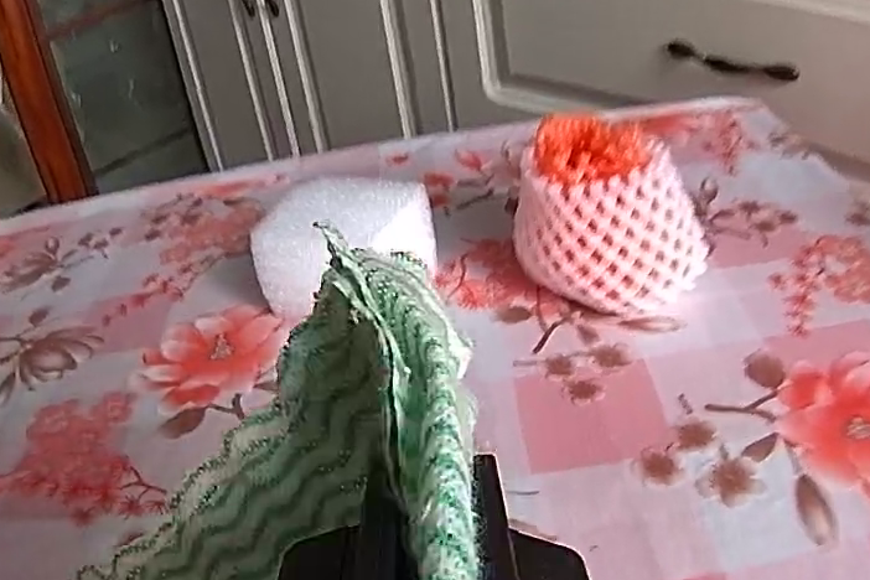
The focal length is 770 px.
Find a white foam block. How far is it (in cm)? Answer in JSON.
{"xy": [387, 216], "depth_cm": 35.1}
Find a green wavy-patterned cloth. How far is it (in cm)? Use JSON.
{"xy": [372, 366], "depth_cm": 12.4}
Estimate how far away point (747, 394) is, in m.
0.294
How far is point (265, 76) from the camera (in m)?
1.231
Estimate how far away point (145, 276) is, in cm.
44.1
